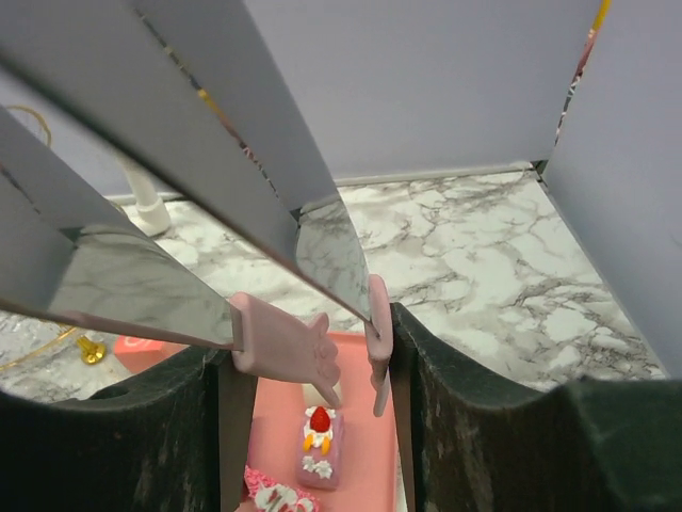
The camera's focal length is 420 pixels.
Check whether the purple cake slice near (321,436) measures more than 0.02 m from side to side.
yes
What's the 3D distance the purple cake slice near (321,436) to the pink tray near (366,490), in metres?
about 0.066 m
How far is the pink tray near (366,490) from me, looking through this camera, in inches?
about 13.8 in
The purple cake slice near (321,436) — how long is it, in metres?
about 0.061 m
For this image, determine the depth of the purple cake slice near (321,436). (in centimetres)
about 33.6 cm
